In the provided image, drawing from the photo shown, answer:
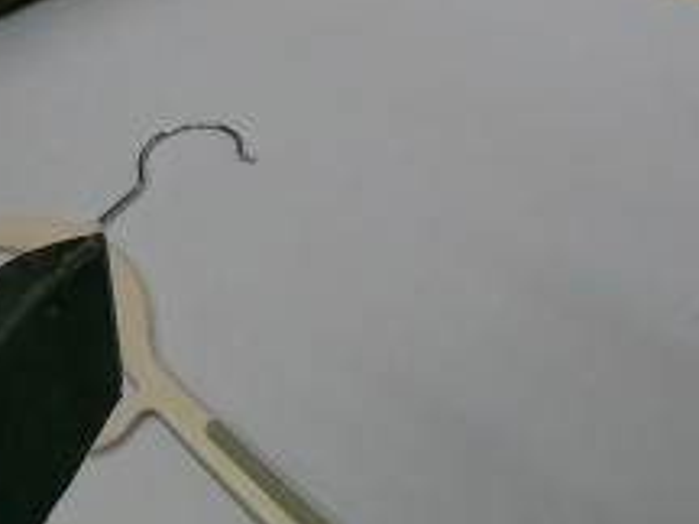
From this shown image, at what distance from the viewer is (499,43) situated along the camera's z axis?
365mm

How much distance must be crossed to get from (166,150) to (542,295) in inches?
7.12

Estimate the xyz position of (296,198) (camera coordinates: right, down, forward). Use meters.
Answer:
(-0.022, -0.027, 0.295)

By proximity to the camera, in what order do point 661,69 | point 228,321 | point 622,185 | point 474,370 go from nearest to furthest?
point 474,370 → point 228,321 → point 622,185 → point 661,69

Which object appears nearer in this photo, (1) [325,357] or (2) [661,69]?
(1) [325,357]

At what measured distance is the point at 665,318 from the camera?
0.24 m

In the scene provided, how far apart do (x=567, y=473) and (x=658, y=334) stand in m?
0.06

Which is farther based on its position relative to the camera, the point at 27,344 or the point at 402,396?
the point at 402,396

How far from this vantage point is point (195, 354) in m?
0.25

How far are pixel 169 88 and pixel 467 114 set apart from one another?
0.15 meters

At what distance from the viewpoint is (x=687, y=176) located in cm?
28.7

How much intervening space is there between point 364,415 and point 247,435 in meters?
0.04

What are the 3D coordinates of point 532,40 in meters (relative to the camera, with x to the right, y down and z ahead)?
(0.097, -0.118, 0.364)

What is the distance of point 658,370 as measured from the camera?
0.23 metres

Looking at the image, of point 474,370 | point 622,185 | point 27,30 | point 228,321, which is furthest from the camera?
point 27,30

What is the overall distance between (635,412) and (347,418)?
0.09 m

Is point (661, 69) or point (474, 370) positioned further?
point (661, 69)

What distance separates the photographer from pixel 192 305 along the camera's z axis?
0.26 metres

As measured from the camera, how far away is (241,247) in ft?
0.92

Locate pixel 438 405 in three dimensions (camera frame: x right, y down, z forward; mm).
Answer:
(28, 45, 226)

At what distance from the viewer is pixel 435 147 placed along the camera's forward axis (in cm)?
31.1

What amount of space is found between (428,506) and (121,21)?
1.092ft

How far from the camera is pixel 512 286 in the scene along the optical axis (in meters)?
0.26
